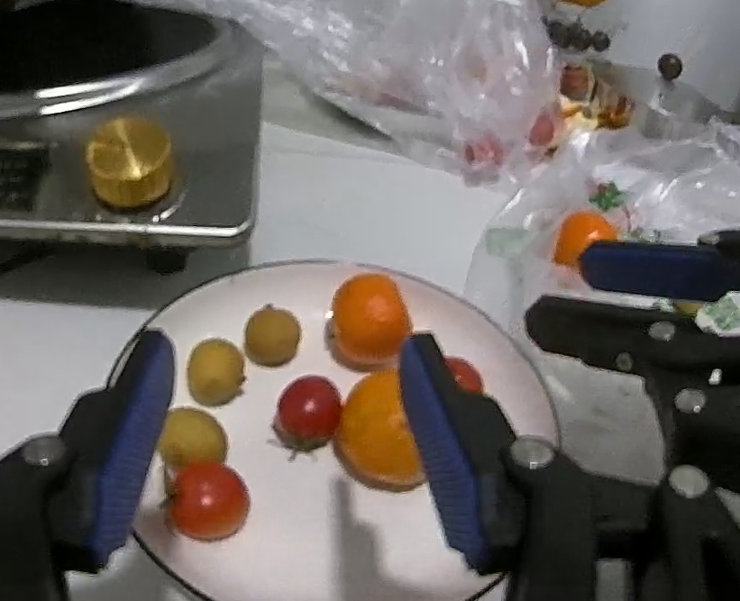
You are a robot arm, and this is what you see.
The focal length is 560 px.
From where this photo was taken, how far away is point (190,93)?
11.5 in
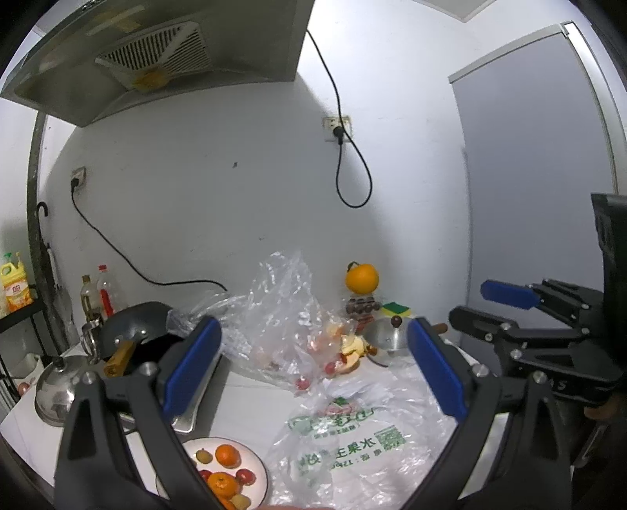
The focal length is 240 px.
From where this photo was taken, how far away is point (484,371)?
2.5 in
